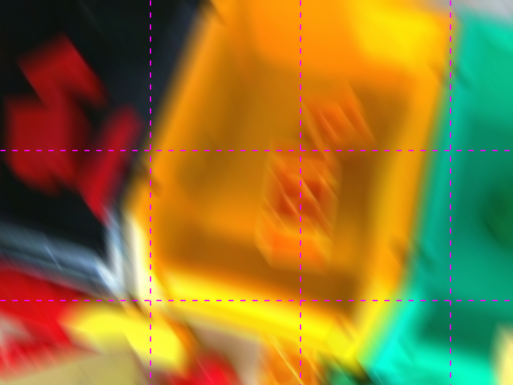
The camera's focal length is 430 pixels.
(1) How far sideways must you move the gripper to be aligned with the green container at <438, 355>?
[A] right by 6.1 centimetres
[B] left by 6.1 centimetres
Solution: [A] right by 6.1 centimetres
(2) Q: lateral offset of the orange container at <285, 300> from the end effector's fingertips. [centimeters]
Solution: Left by 1.4 centimetres.
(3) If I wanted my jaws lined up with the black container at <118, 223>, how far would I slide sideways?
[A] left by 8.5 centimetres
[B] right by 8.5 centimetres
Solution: [A] left by 8.5 centimetres
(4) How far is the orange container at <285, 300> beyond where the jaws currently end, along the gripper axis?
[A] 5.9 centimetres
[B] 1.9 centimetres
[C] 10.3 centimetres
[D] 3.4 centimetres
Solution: [C] 10.3 centimetres
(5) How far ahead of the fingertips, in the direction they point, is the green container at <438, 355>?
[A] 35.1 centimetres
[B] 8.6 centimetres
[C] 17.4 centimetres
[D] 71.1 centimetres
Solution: [B] 8.6 centimetres
